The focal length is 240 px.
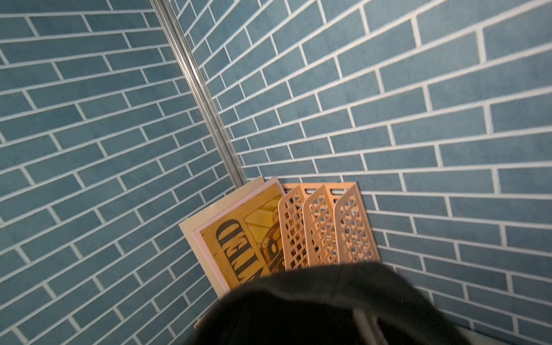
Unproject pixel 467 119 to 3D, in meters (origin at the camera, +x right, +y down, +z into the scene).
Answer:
(0.253, -0.066, 0.299)

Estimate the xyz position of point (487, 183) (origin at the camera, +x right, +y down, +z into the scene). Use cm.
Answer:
(29.6, 1.4, 31.4)

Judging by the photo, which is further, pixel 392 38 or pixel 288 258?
pixel 288 258

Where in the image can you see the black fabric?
(300, 327)

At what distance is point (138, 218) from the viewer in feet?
2.033

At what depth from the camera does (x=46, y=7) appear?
53.0 centimetres

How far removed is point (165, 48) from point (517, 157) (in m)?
0.770

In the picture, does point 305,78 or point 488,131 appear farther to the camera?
point 305,78

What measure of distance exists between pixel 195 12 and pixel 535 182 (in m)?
0.712

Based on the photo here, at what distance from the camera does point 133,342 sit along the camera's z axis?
0.605 meters

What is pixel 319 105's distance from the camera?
457 millimetres

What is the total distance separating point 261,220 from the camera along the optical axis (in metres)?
0.581

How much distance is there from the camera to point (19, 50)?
1.662 ft

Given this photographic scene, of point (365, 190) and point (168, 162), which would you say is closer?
point (365, 190)

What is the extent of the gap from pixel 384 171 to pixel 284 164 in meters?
0.259

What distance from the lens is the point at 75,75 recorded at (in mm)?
555

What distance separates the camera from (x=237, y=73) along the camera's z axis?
23.08 inches

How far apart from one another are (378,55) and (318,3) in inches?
4.96
